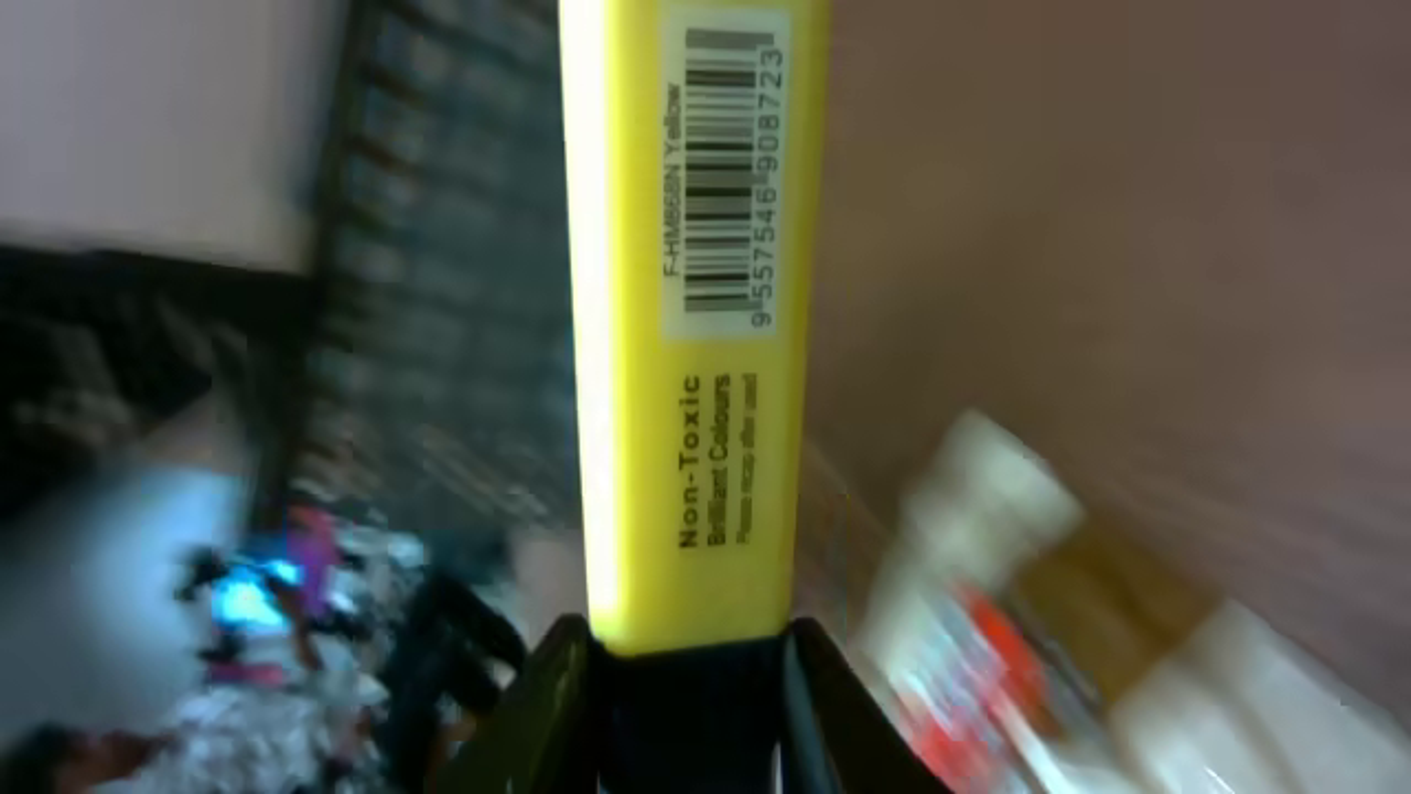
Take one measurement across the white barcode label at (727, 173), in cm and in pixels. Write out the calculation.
Real span ≈ 1.1 cm
Edge pixels: (664, 173), (781, 173)
Span in pixels = 781 − 664 = 117 px
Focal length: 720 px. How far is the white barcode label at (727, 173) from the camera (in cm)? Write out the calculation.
Distance from the camera = focal length × real span ÷ span in pixels = 720 × 1.1 ÷ 117 = 6.8 cm
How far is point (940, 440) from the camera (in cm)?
30.6
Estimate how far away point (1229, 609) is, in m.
0.196
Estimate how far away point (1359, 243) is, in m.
0.188
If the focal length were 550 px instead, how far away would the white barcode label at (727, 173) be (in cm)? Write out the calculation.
Distance from the camera = focal length × real span ÷ span in pixels = 550 × 1.1 ÷ 117 = 5.2 cm
